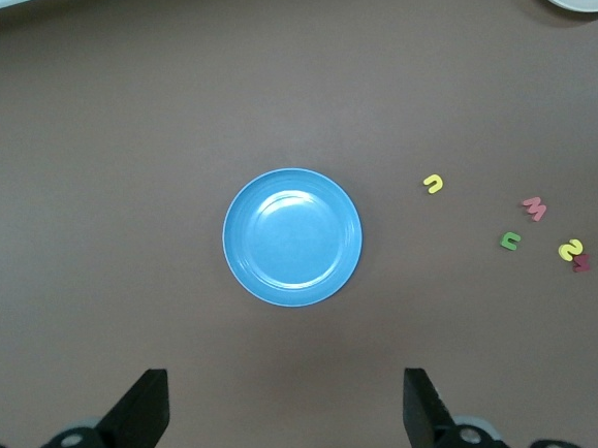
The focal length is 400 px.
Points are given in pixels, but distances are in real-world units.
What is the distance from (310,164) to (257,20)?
0.731ft

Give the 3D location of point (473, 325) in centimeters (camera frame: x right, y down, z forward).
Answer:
(26.1, 15.2, 58.6)

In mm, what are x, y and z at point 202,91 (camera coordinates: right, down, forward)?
(-140, -194, 590)

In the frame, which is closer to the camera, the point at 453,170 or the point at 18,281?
the point at 453,170

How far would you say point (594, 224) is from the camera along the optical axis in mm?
571

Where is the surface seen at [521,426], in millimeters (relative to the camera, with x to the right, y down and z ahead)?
(337, 308, 588)

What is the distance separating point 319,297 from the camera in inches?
22.46

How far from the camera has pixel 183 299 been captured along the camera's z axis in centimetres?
60.4

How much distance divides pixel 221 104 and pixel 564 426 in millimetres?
705

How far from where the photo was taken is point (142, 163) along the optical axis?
598 mm

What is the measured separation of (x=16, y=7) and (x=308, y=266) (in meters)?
0.571

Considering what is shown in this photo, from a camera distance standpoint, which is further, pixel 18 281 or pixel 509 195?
pixel 18 281

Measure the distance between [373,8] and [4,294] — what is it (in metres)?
0.696

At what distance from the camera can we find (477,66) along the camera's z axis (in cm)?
56.9

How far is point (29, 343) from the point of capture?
2.029 feet

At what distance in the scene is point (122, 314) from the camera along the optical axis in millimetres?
610

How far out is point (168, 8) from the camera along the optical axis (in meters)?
0.587

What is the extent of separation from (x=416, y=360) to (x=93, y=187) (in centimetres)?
54.8

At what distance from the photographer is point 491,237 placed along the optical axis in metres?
0.579

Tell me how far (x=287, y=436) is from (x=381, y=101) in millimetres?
521
